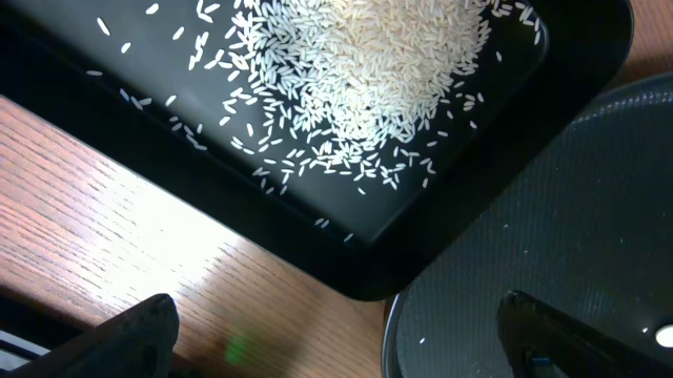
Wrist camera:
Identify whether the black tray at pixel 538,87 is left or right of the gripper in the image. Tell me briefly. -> Easy: right.
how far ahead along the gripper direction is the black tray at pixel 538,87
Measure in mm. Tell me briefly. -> About 123 mm, forward only.
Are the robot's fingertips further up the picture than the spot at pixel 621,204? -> No.
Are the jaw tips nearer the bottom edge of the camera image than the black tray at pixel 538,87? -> Yes.
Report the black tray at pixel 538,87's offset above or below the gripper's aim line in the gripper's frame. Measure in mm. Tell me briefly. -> The gripper should go 40 mm up.
